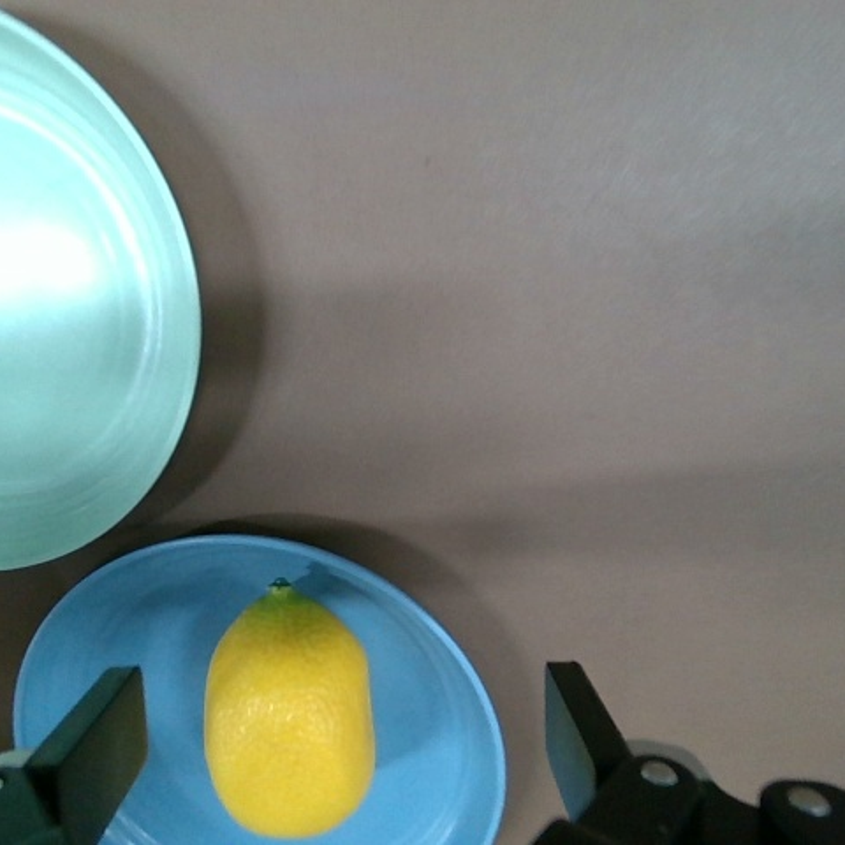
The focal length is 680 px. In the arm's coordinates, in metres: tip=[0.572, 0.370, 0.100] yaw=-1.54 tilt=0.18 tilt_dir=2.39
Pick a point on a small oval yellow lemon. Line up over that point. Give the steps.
Small oval yellow lemon: at (289, 734)
Spot straight below the gripper: (391, 525)
Offset right in the picture ~ -0.026 m
Offset up in the picture ~ -0.048 m
Picture right, in the arm's axes = (cos(yaw), sin(yaw)) = (cos(-1.54), sin(-1.54)) = (0.031, -1.000)
Picture up, in the arm's axes = (-sin(yaw), cos(yaw)) = (1.000, 0.031)
Move = offset right * picture right + offset up * picture up = -0.026 * (0.031, -1.000) + (-0.048) * (1.000, 0.031) = (-0.049, 0.025) m
New position = tip + move = (0.572, 0.370) + (-0.049, 0.025) = (0.523, 0.395) m
Distance to move = sqrt((-0.049)**2 + 0.025**2) = 0.055 m
Lined up before the move (within 0.02 m)? 0.055 >= 0.02, so no
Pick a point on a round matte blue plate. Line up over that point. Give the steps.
Round matte blue plate: at (430, 705)
Spot straight below the gripper: (391, 525)
Offset right in the picture ~ 0.015 m
Offset up in the picture ~ -0.069 m
Picture right, in the arm's axes = (cos(yaw), sin(yaw)) = (cos(-1.54), sin(-1.54)) = (0.031, -1.000)
Picture up, in the arm's axes = (-sin(yaw), cos(yaw)) = (1.000, 0.031)
Move = offset right * picture right + offset up * picture up = 0.015 * (0.031, -1.000) + (-0.069) * (1.000, 0.031) = (-0.069, -0.017) m
New position = tip + move = (0.572, 0.370) + (-0.069, -0.017) = (0.503, 0.353) m
Distance to move = sqrt((-0.069)**2 + (-0.017)**2) = 0.071 m
Lined up before the move (within 0.02 m)? 0.071 >= 0.02, so no
